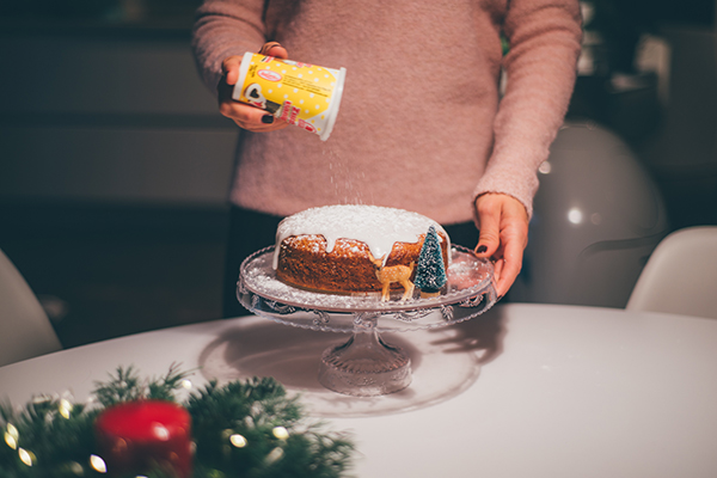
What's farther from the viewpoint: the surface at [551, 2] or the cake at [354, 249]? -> surface at [551, 2]
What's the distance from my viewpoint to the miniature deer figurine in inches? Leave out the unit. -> 41
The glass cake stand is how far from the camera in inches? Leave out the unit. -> 40
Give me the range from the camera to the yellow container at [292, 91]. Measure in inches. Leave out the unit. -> 41
